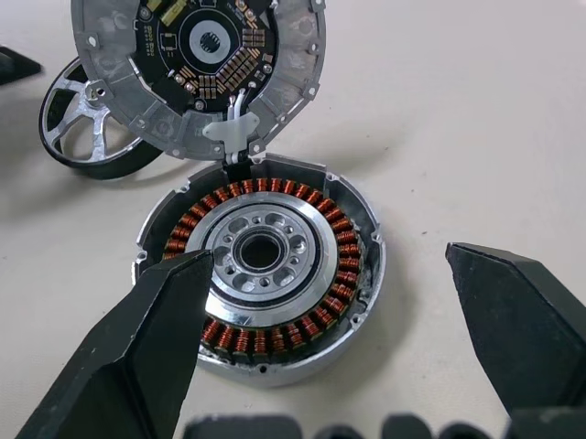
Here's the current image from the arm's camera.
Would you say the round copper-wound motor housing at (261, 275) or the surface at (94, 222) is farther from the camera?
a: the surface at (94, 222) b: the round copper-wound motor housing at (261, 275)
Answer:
a
